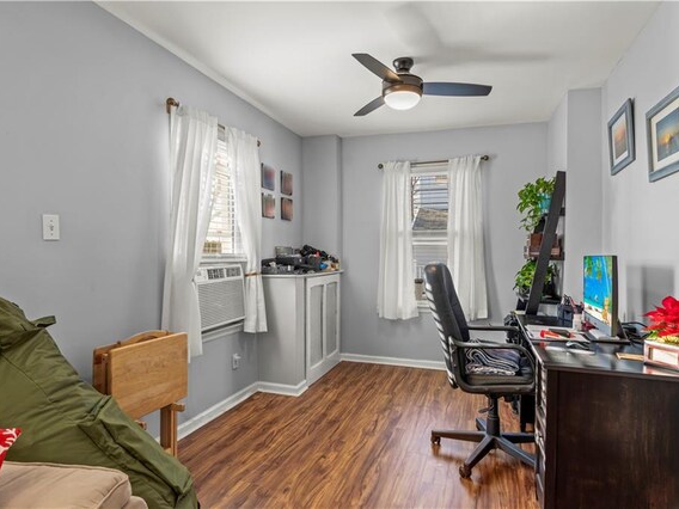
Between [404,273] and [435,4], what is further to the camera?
[404,273]

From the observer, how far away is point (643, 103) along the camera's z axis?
2.27m

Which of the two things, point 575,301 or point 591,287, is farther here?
point 575,301

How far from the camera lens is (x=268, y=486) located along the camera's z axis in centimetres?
211

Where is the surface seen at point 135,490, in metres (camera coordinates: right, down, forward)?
(-0.67, 0.77, 1.34)

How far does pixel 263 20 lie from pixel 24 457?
7.20 feet

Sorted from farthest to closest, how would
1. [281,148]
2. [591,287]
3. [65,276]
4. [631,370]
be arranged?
1. [281,148]
2. [591,287]
3. [65,276]
4. [631,370]

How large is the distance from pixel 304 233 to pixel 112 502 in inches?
141

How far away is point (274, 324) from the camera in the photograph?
3554 millimetres

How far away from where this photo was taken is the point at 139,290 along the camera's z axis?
236 centimetres

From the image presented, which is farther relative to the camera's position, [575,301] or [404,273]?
[404,273]

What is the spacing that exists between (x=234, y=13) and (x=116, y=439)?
6.76 ft

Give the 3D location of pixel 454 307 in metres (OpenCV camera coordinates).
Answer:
(0.73, 0.34, 2.59)

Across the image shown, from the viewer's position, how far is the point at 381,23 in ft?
7.36

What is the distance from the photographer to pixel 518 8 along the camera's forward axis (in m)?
2.11

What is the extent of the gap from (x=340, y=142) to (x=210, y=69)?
1.93m

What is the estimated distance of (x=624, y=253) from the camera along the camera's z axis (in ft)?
8.39

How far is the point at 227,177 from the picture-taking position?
10.4ft

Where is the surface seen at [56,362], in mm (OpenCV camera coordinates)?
(-1019, 390, 1471)

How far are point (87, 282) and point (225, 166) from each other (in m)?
1.41

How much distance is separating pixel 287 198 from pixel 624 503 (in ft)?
11.2

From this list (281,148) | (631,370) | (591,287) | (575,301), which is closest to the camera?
(631,370)

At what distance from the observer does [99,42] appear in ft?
6.90
